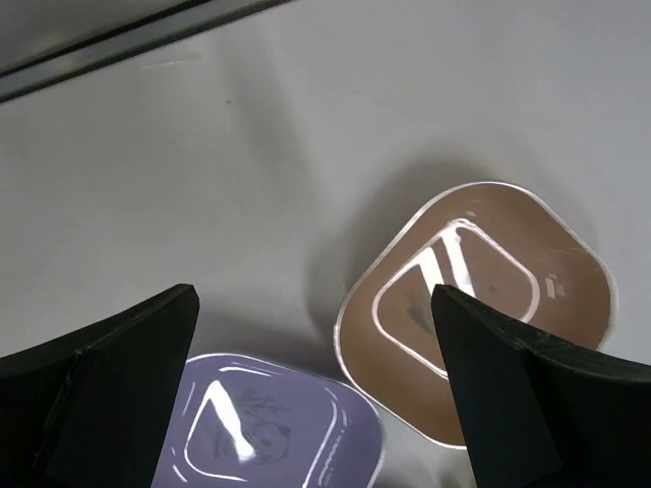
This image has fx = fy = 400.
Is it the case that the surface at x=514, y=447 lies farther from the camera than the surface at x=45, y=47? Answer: No
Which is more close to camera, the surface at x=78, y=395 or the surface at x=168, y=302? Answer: The surface at x=78, y=395
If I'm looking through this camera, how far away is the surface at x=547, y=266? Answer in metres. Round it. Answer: ~0.25 meters
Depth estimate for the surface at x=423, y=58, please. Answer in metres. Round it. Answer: ~0.23 meters
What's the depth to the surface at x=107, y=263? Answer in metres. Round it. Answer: ~0.24 meters
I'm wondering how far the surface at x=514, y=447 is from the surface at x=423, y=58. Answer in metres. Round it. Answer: ~0.21 meters
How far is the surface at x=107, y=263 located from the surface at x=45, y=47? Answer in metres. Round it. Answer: ~0.12 meters
